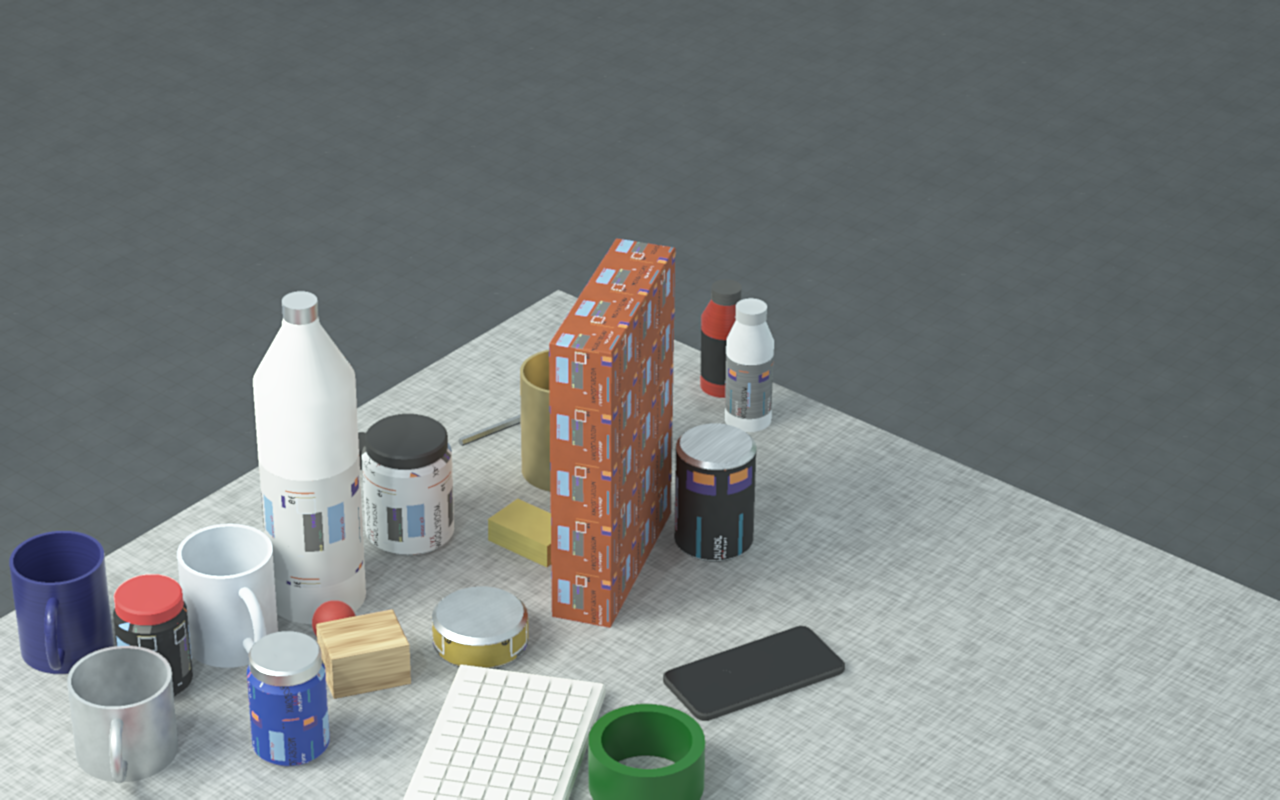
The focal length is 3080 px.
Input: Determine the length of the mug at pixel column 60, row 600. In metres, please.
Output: approx. 0.12 m
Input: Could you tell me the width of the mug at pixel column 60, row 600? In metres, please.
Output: approx. 0.08 m
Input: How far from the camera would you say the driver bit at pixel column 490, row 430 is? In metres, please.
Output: approx. 3.02 m
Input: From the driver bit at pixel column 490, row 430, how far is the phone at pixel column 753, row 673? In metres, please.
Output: approx. 0.46 m
